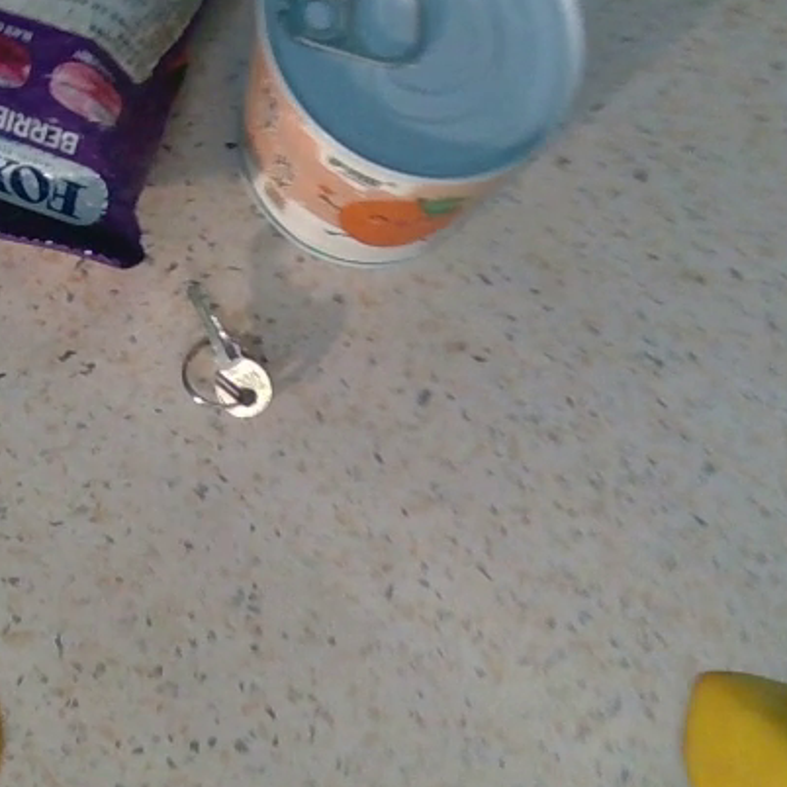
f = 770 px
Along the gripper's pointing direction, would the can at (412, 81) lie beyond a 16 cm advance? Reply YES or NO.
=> NO
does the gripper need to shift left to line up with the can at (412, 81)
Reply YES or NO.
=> NO
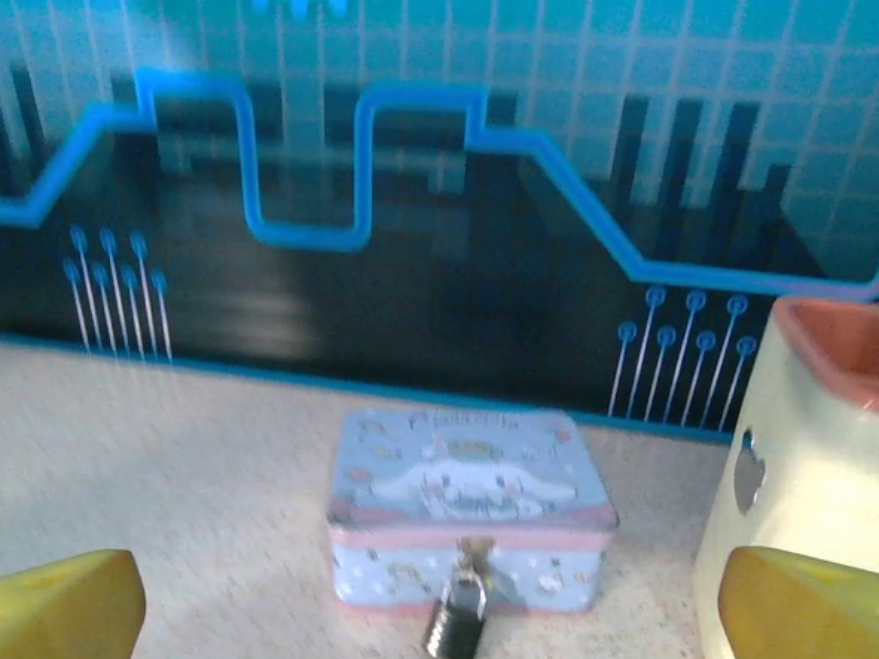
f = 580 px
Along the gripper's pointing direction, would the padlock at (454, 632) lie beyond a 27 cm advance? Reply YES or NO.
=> NO
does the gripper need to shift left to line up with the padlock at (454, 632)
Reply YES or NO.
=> NO
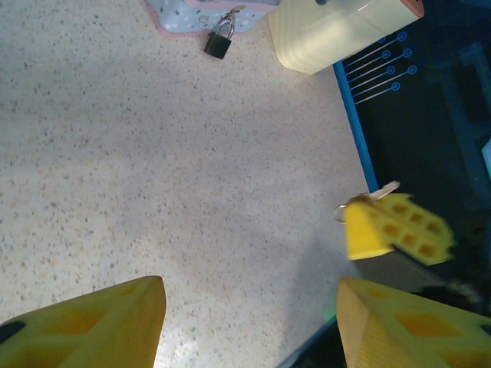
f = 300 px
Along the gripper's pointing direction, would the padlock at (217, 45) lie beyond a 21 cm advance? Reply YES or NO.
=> YES
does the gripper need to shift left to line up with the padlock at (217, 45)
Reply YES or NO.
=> YES
